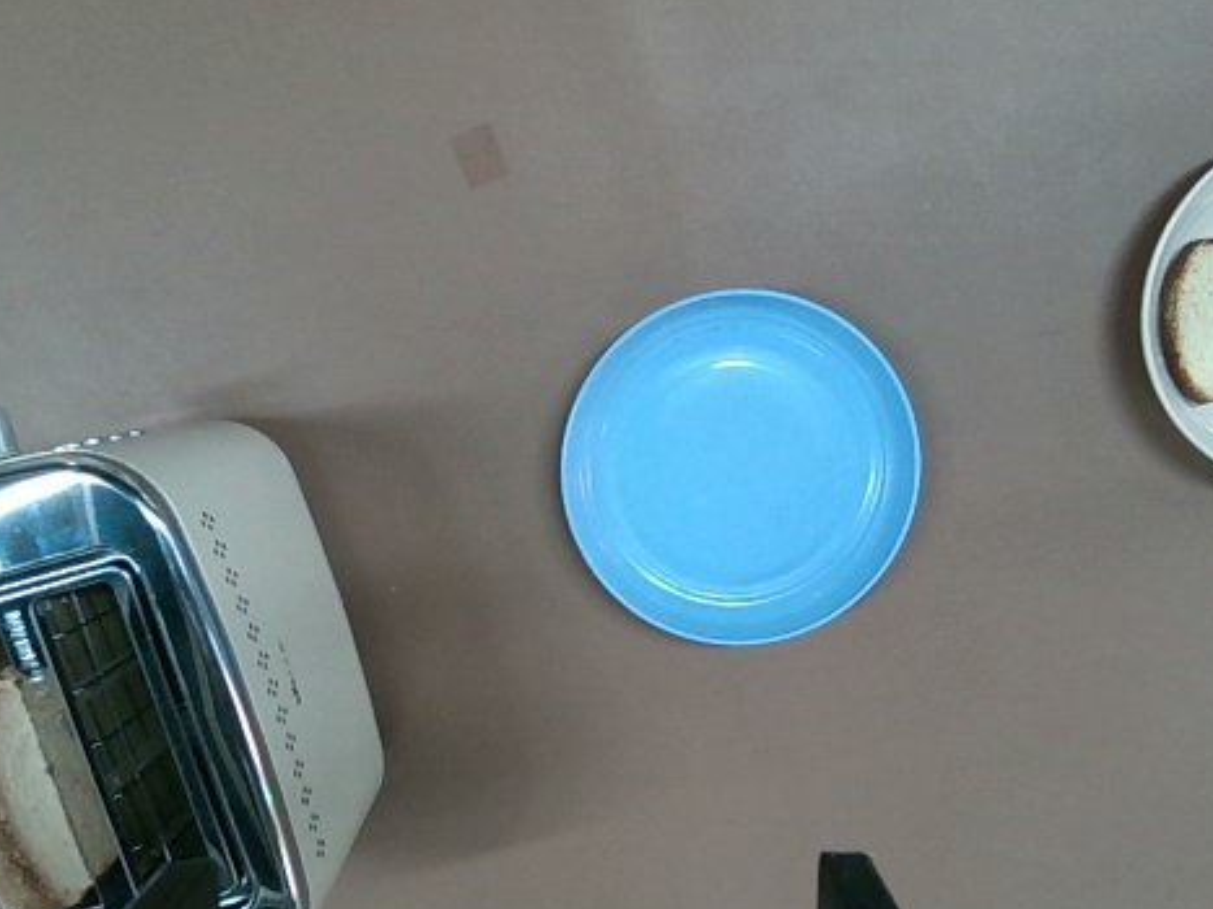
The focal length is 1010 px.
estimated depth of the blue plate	569 millimetres
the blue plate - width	199 millimetres
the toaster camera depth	406 millimetres
